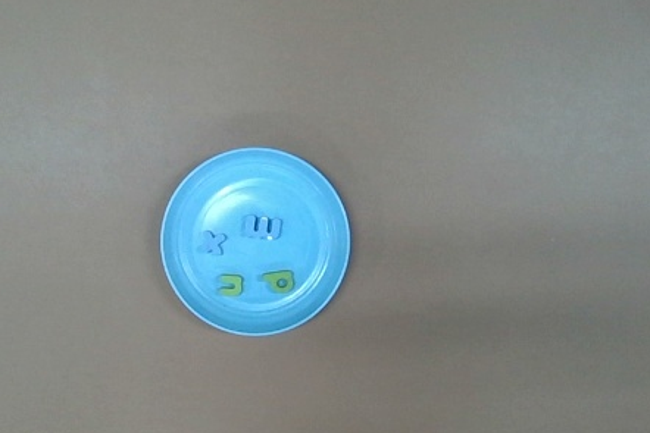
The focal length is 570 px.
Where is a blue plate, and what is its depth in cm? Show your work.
Pixel: (253, 231)
Edge pixels: (161, 242), (349, 242)
Size in pixels = 349 - 161 = 188 px
True size ≈ 19.9 cm
Depth = focal length × true size / size in pixels = 570 × 19.9 / 188 = 60.3 cm
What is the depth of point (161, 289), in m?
0.631
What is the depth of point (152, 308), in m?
0.634
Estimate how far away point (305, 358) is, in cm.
64.2
